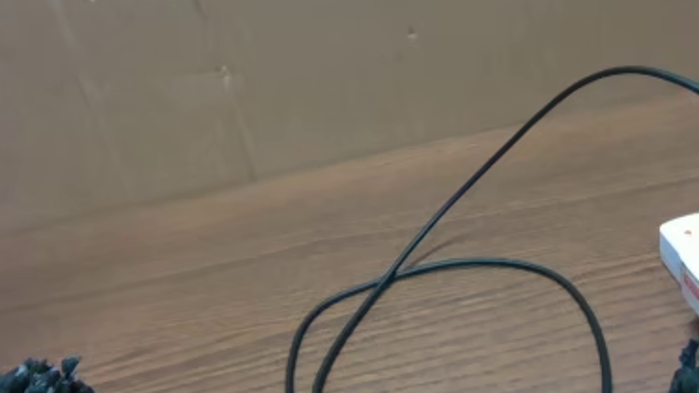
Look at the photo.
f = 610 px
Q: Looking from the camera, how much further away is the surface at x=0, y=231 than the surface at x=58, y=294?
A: 0.17 m
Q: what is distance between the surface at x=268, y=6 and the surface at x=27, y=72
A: 0.26 m
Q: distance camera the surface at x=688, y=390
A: 0.09 m
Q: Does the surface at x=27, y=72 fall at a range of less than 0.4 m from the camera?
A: No
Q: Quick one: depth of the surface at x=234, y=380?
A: 0.39 m
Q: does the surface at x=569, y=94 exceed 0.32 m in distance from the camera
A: Yes
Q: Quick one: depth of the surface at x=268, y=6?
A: 0.58 m
